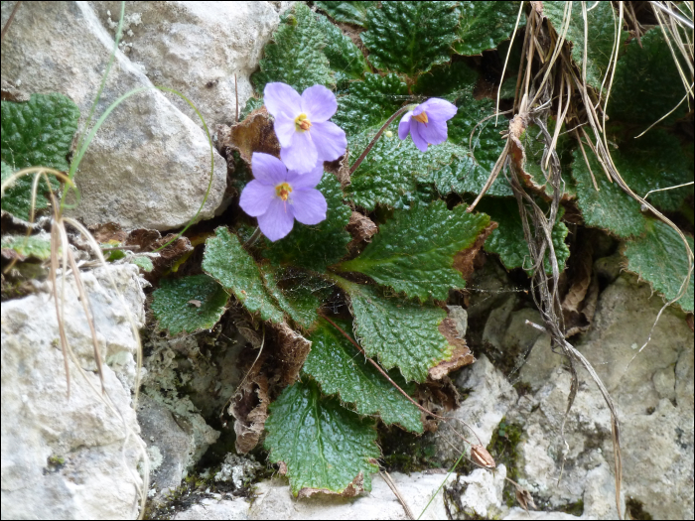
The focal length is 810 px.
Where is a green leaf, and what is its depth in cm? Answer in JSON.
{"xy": [421, 250], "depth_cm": 31.4}
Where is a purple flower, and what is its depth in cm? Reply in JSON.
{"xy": [282, 195], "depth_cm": 28.0}
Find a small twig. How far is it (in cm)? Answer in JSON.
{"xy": [382, 370], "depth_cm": 30.9}
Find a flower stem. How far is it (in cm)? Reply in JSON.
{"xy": [378, 136], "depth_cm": 30.4}
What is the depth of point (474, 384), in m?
0.328
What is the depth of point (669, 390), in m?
0.346
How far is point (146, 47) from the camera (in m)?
0.295
